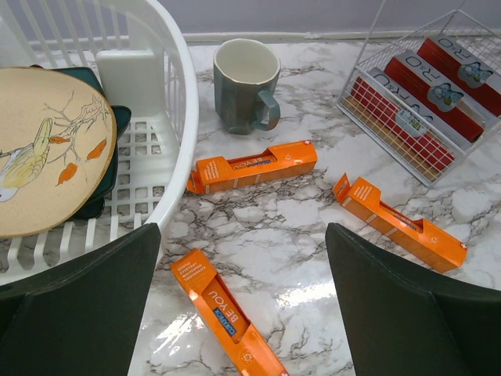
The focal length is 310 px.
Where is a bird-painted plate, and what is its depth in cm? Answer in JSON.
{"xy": [58, 124], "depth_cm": 34.5}
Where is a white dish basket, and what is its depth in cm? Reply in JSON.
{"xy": [129, 41], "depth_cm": 38.6}
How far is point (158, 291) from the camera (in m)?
0.34
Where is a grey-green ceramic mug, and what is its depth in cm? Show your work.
Position in the image: (246, 64)
Edge pixels: (246, 39), (246, 134)
Span in the image = 134 - 39 = 95 px
True span: about 12.5 cm
Depth = focal length * true span / span in the image = 310 * 12.5 / 95 = 40.8 cm
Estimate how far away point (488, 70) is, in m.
0.52
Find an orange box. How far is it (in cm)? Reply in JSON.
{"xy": [439, 250], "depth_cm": 37.1}
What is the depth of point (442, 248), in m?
0.37
